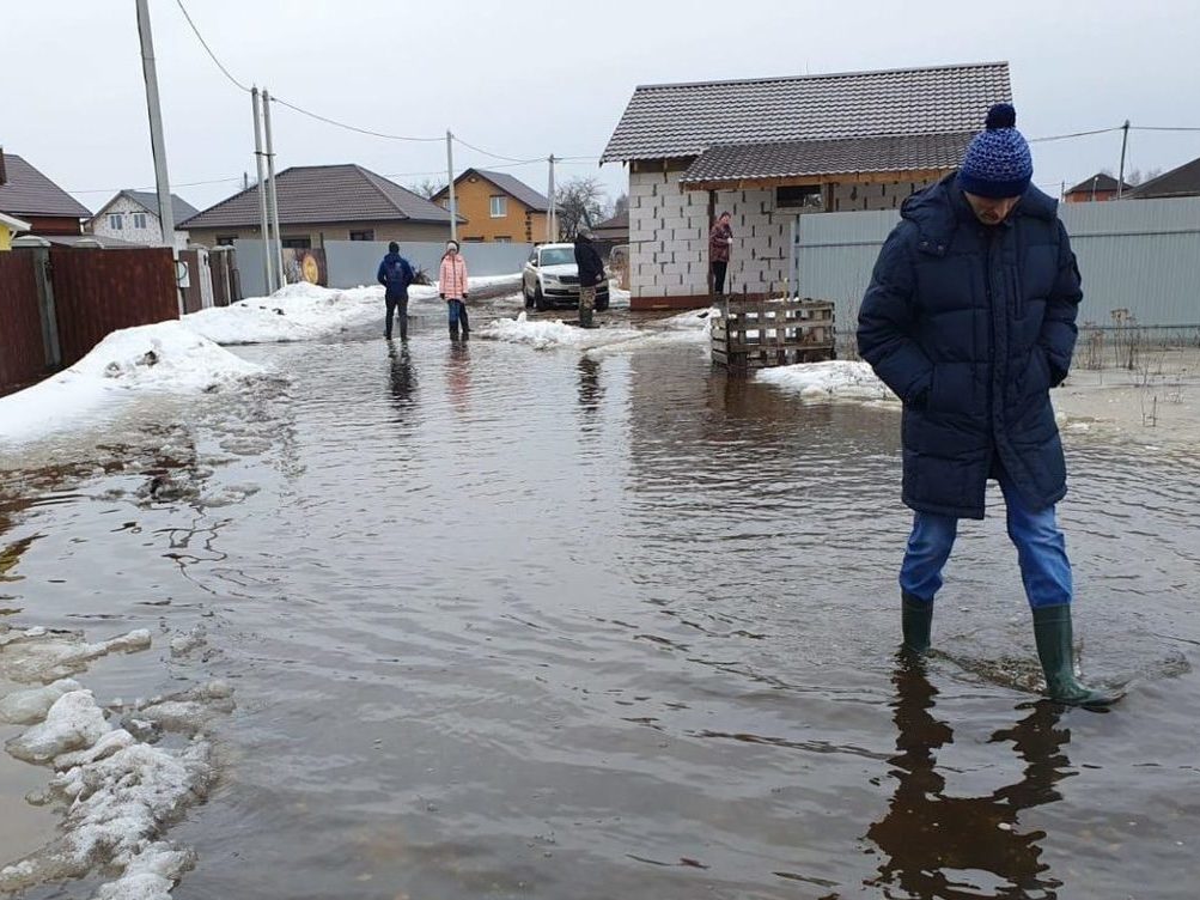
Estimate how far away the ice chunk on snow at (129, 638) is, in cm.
485.9
